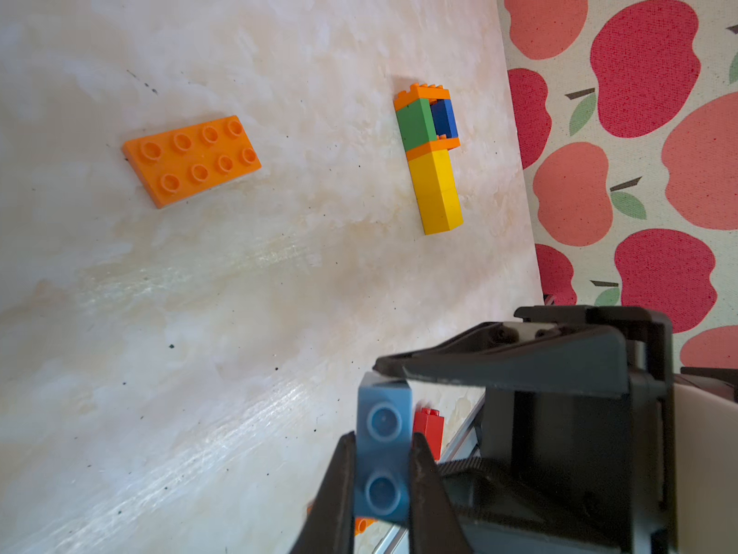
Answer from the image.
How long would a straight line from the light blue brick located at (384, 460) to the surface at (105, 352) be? 148 millimeters
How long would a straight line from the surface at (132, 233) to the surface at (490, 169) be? 463 millimeters
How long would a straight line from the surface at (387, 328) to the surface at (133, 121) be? 225 millimeters
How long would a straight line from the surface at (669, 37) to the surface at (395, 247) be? 561 millimeters
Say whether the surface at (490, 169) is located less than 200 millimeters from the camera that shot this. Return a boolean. false
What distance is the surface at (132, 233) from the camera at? 163 millimeters
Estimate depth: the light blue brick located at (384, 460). 83 millimeters
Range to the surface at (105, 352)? 153 millimeters
